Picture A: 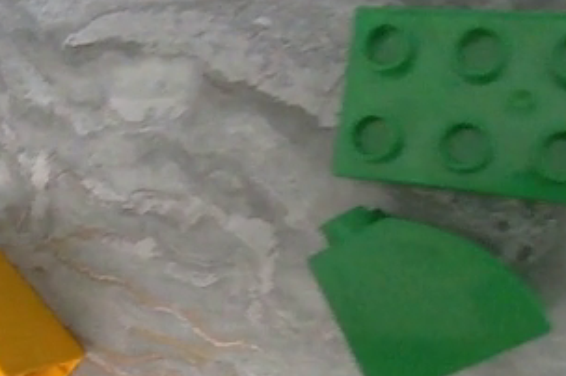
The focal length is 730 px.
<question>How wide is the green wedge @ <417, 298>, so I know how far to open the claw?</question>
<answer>2.8 centimeters.</answer>
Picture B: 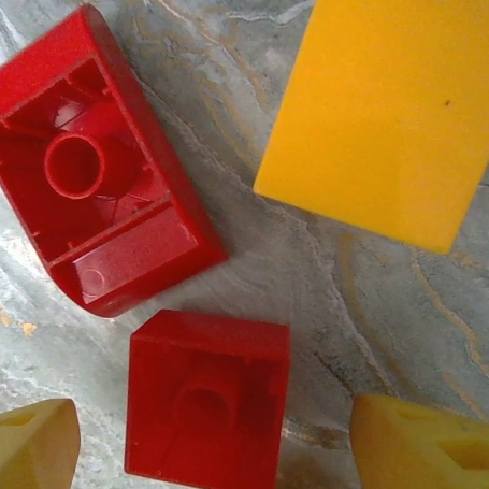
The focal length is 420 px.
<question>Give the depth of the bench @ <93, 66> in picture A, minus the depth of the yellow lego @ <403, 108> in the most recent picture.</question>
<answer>11.7 centimeters.</answer>
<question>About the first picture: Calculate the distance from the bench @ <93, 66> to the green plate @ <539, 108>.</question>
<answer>10.5 centimeters.</answer>
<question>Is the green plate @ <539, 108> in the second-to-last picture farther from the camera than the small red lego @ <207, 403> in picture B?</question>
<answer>Yes.</answer>
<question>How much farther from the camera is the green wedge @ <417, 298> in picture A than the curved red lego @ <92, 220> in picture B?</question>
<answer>2.9 centimeters.</answer>
